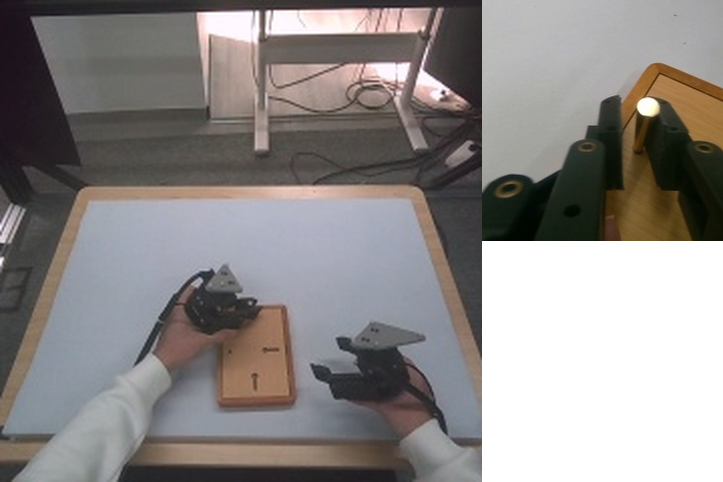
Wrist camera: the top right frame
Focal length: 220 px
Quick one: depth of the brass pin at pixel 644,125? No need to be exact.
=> Its depth is about 0.08 metres.
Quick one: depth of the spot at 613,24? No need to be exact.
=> Its depth is about 0.19 metres.
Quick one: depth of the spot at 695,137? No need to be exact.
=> Its depth is about 0.11 metres.
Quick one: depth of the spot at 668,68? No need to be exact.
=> Its depth is about 0.13 metres.
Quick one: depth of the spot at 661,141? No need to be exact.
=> Its depth is about 0.08 metres.
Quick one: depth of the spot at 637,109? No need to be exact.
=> Its depth is about 0.08 metres.
